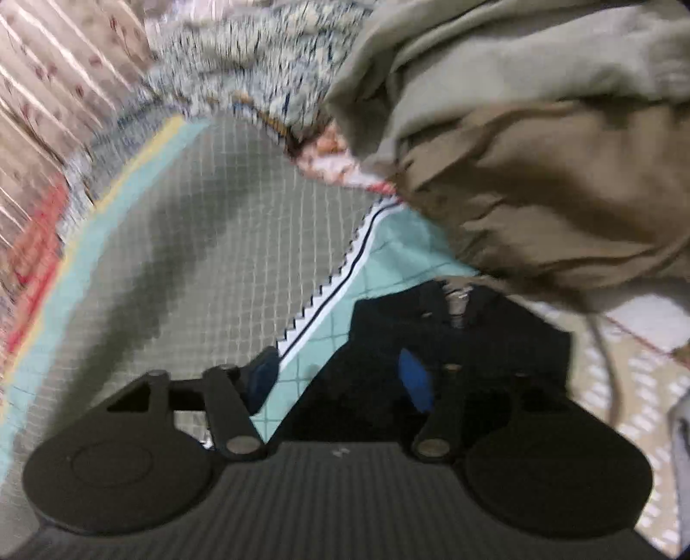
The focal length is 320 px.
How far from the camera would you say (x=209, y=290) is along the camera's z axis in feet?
0.76

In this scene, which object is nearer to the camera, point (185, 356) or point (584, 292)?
point (584, 292)

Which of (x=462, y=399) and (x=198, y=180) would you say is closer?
(x=462, y=399)

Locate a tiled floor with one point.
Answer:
[638, 388]

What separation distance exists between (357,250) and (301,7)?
0.33 meters

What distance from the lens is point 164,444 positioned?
0.05 m

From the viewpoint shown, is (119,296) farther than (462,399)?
Yes

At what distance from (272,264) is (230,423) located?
0.17 meters

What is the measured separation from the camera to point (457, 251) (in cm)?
17.4

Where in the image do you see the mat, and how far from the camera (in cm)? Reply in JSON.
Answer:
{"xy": [194, 259], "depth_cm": 22.4}

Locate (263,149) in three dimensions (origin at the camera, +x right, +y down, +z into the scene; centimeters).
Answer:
(-6.1, -9.9, 23.4)

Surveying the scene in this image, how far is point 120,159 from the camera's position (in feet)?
1.12

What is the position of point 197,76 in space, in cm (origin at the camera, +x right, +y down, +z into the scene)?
(-24.1, -33.4, 42.3)

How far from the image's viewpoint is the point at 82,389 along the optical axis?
198 millimetres

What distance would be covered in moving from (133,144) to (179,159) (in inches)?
8.18

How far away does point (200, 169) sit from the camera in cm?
22.3

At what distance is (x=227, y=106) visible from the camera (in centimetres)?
25.5

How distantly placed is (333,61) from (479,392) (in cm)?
29.4

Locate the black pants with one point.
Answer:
(431, 340)

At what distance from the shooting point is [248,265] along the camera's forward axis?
0.23m
